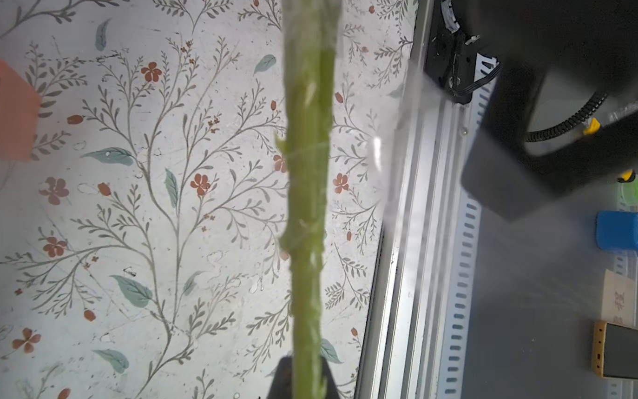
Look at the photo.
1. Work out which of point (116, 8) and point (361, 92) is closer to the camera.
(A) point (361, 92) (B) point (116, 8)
B
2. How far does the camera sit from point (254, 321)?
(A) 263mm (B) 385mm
A
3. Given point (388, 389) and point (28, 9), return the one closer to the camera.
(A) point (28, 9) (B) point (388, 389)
A
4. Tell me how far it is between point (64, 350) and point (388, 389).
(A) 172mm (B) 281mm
B
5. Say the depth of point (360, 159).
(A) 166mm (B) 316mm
B
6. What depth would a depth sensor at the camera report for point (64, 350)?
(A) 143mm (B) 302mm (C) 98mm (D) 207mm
D
